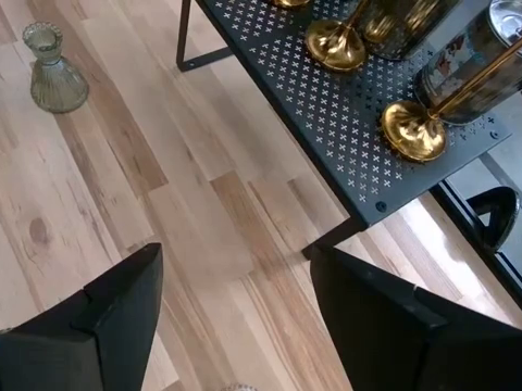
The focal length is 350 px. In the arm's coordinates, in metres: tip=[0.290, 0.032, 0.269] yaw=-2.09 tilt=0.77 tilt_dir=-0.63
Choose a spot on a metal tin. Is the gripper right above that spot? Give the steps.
Metal tin: at (509, 17)
Spot straight below the gripper: (191, 321)
Gap right in the image ≈ 0.245 m
Gap up in the image ≈ 0.226 m
Image right, in the arm's axes = (cos(yaw), sin(yaw)) = (cos(-2.09), sin(-2.09)) = (-0.496, -0.868)
Image up, in the arm's axes = (-sin(yaw), cos(yaw)) = (0.868, -0.496)
Move = gap right * image right + gap up * image up = 0.245 * (-0.496, -0.868) + 0.226 * (0.868, -0.496) = (0.075, -0.325) m
New position = tip + move = (0.290, 0.032) + (0.075, -0.325) = (0.365, -0.293) m
Distance to move = sqrt(0.075^2 + (-0.325)^2) = 0.334 m
Lined up (within 0.02 m)? 0.334 >= 0.02, so no
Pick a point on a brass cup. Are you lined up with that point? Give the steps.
Brass cup: at (412, 128)
Spot straight below the gripper: (191, 321)
Gap right in the image ≈ 0.199 m
Gap up in the image ≈ 0.166 m
Image right, in the arm's axes = (cos(yaw), sin(yaw)) = (cos(-2.09), sin(-2.09)) = (-0.496, -0.868)
Image up, in the arm's axes = (-sin(yaw), cos(yaw)) = (0.868, -0.496)
Move = gap right * image right + gap up * image up = 0.199 * (-0.496, -0.868) + 0.166 * (0.868, -0.496) = (0.045, -0.255) m
New position = tip + move = (0.290, 0.032) + (0.045, -0.255) = (0.335, -0.223) m
Distance to move = sqrt(0.045^2 + (-0.255)^2) = 0.259 m
Lined up (within 0.02 m)? 0.259 >= 0.02, so no
